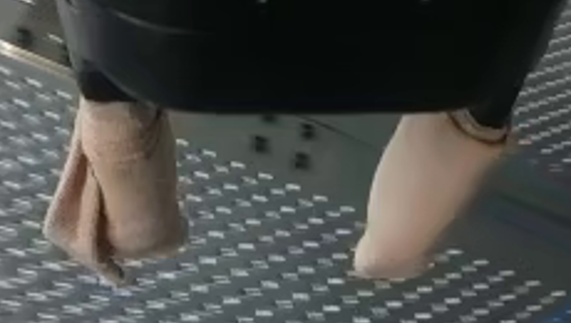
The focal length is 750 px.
Does the camera see the point at (569,155) at a greater distance than the point at (433,274)? Format: JSON
Answer:
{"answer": true}
Does the camera see the point at (6,13) at a greater distance than the point at (515,177)? Format: JSON
Answer:
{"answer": false}
Range to the point at (254,120), in mm? Format: JSON
Answer:
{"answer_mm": 519}
What distance is the point at (266,160) from the camera at, in mm? Format: JSON
Answer:
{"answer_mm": 501}
If I'm looking through this camera, how far away is the point at (321,122), in mm? Format: JSON
Answer:
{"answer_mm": 542}
